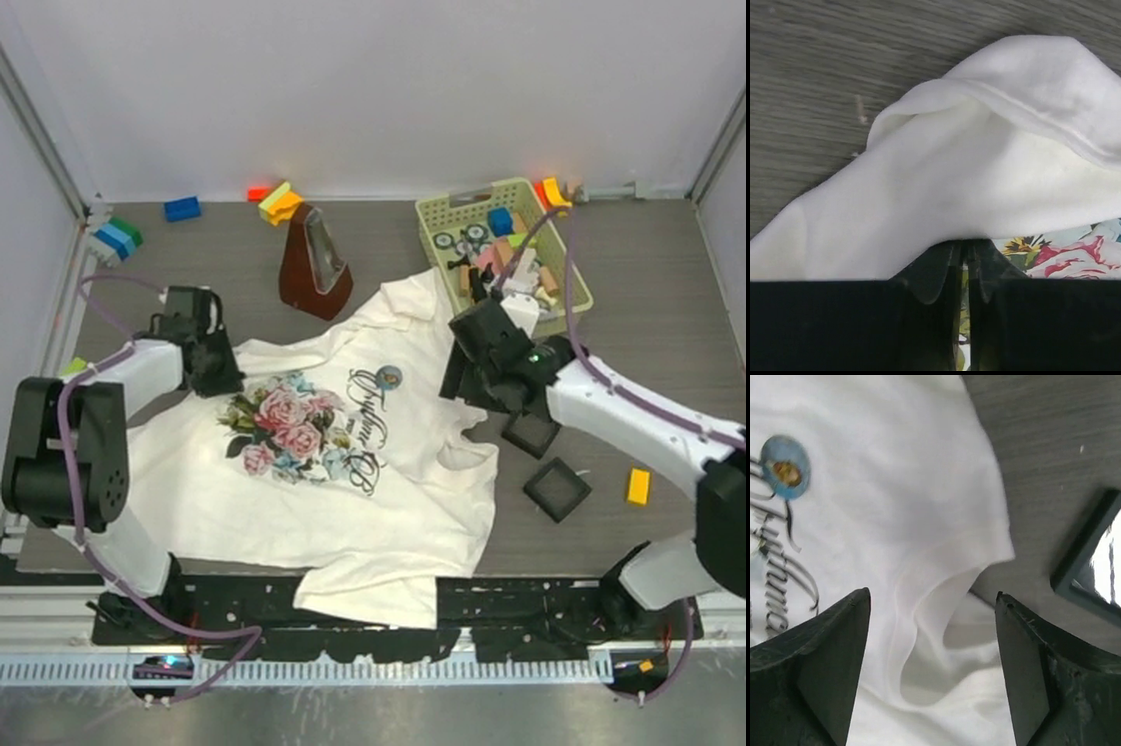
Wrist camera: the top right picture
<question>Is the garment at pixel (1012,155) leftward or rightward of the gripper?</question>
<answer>right</answer>
